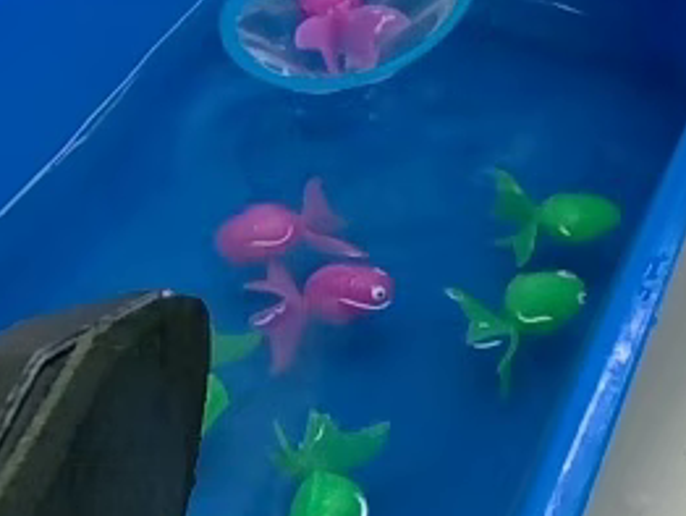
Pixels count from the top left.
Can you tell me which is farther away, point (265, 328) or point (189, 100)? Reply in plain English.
Between point (265, 328) and point (189, 100), the more distant from the lens is point (189, 100).
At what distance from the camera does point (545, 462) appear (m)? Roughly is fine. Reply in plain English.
The estimated depth of point (545, 462) from the camera is 0.19 metres.
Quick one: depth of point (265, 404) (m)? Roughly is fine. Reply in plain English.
Seen from the camera, point (265, 404) lies at a depth of 0.26 metres.
